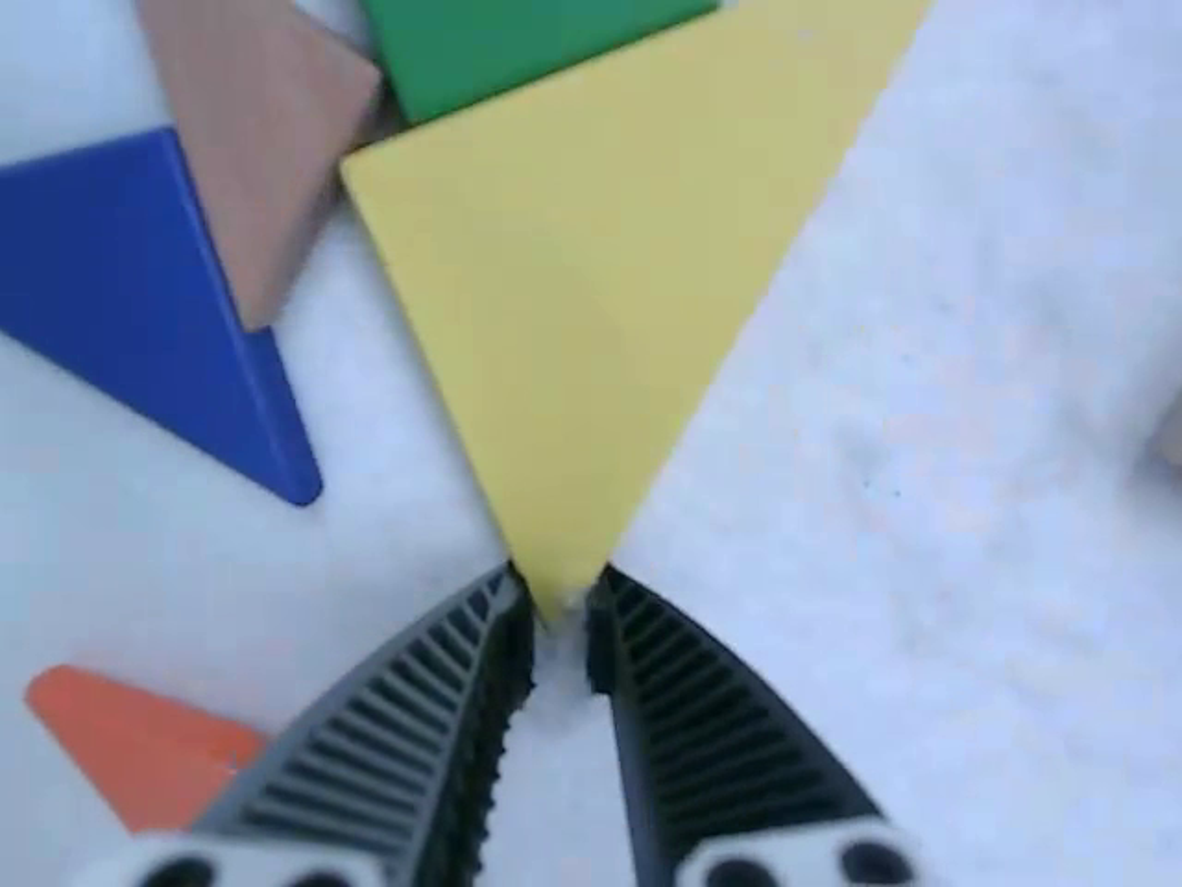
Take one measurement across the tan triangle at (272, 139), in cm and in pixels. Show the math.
True size ≈ 2.3 cm
Edge pixels: (189, 168), (378, 104)
Size in the image = sqrt((378 - 189)^2 + (168 - 104)^2) = 200 px
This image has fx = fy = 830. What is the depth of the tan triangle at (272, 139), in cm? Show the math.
Distance = focal length * true size / size in the image = 830 * 2.3 / 200 = 9.5 cm
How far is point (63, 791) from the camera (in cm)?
14.1
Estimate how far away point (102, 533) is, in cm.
12.2
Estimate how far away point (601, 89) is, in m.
0.09
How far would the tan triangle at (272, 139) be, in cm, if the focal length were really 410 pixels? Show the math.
Distance = focal length * true size / size in the image = 410 * 2.3 / 200 = 4.7 cm
